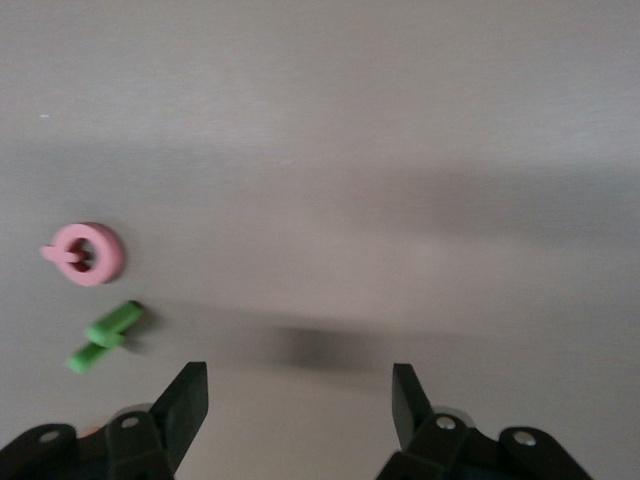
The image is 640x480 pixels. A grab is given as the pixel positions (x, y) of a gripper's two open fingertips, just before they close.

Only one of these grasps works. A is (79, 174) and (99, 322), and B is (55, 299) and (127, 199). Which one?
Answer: B

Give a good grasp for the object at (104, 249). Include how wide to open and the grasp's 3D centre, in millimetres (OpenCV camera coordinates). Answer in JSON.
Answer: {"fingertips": [[54, 303], [129, 194]], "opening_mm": 79, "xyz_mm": [-122, 4, 200]}

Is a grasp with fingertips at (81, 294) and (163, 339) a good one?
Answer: Yes

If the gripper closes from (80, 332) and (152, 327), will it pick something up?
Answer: Yes

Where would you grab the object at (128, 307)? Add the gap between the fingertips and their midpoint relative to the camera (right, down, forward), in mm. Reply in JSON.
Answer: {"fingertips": [[90, 312], [143, 346]], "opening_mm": 33, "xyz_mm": [-108, 45, 202]}

